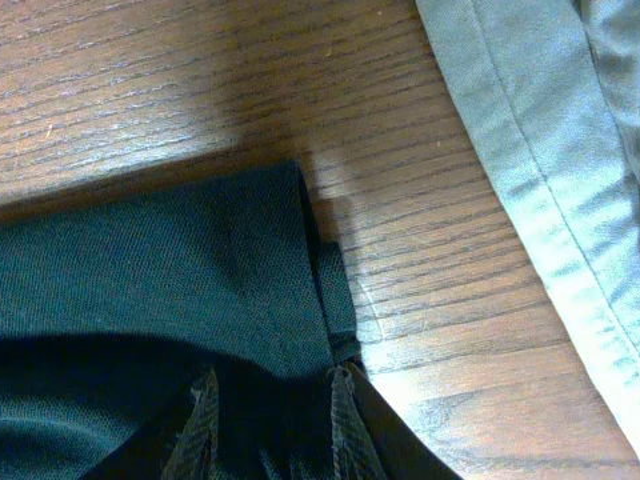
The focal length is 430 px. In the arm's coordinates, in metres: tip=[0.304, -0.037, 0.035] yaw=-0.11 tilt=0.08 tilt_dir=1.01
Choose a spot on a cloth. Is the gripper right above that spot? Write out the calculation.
Cloth: at (563, 67)
Where the gripper would land: (272, 317)
Gap right in the image ≈ 0.074 m
Gap up in the image ≈ 0.069 m
Image right, in the arm's axes = (cos(yaw), sin(yaw)) = (cos(-0.11), sin(-0.11)) = (0.994, -0.110)
Image up, in the arm's axes = (-sin(yaw), cos(yaw)) = (0.110, 0.994)
Move = gap right · image right + gap up · image up = 0.074 · (0.994, -0.110) + 0.069 · (0.110, 0.994) = (0.081, 0.060) m
New position = tip + move = (0.304, -0.037) + (0.081, 0.060) = (0.385, 0.023) m
Distance to move = √(0.081² + 0.060²) = 0.101 m
Lined up (within 0.02 m)? 0.101 ≥ 0.02, so no
